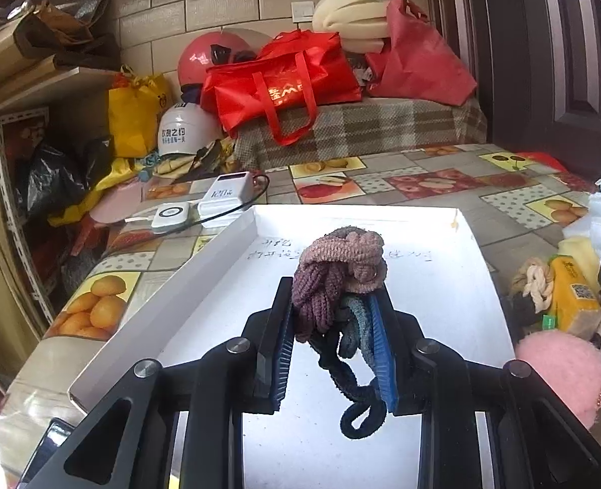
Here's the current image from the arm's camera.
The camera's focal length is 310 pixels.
Report the depth difference of point 394,463 with respect to point 390,349.
A) 5.0 centimeters
B) 52.3 centimeters
C) 24.0 centimeters
D) 11.0 centimeters
A
Can you tell me which is farther away, point 439,261 or point 418,369?
A) point 418,369
B) point 439,261
B
I'm trying to figure out if point 313,196 or point 290,461 is closer to the camera. Which?
A) point 290,461
B) point 313,196
A
Depth estimate for point 230,47, please.
A) 138.8 centimeters
B) 74.9 centimeters
B
